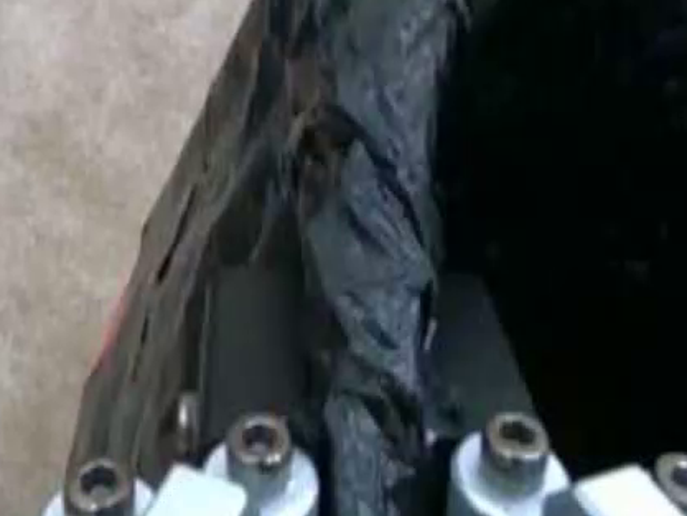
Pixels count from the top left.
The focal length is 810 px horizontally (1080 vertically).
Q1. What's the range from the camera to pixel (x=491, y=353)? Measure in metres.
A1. 0.094 metres.

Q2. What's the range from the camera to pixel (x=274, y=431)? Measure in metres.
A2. 0.080 metres.

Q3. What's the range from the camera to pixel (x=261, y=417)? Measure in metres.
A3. 0.080 metres.

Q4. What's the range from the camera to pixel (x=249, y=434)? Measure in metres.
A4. 0.080 metres.

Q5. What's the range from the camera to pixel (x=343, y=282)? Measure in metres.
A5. 0.087 metres.

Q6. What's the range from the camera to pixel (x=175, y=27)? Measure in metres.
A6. 0.736 metres.

